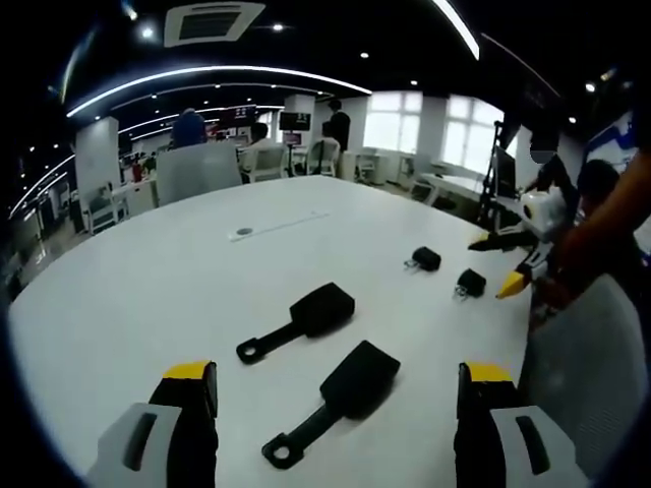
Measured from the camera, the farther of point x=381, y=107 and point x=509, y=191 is point x=381, y=107.
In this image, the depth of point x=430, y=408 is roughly 17 cm.
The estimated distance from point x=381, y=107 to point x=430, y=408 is 551 cm.
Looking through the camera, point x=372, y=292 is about 33 cm away.
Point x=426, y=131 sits 355 cm from the camera.
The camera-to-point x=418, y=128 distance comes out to 365 cm.
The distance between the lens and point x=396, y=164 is 413 cm.
